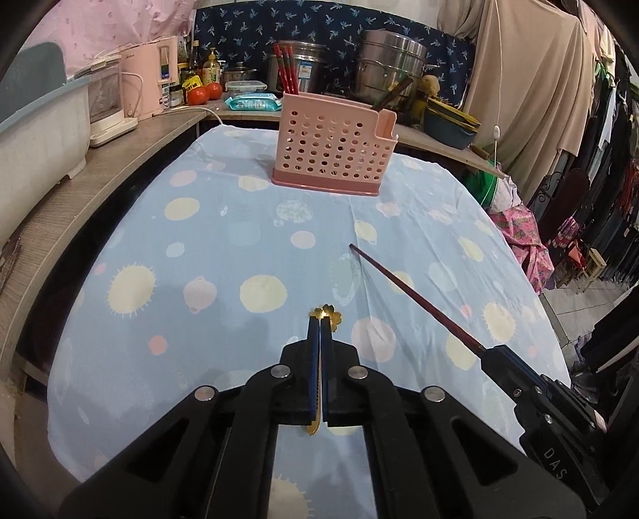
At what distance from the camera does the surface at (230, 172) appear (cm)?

37.2

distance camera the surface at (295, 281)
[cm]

25.5

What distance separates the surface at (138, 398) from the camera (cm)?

13.7

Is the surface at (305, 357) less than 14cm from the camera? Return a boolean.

True

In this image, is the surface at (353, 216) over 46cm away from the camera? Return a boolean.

False

